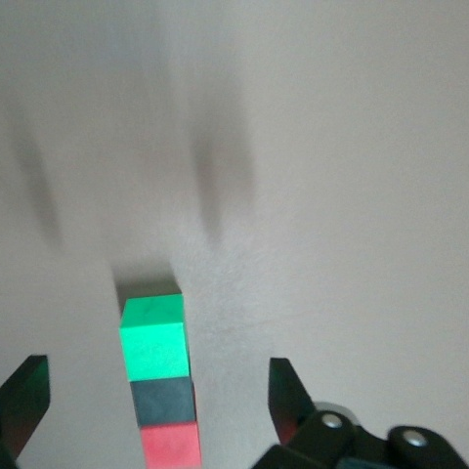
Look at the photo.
Not the length, the width: how wide is the green cube? Approx. 1.3 inches.
Can you tell how far the green cube is from the camera? Approx. 7.5 inches.
What size is the green cube along its longest edge? Approx. 1.8 inches.
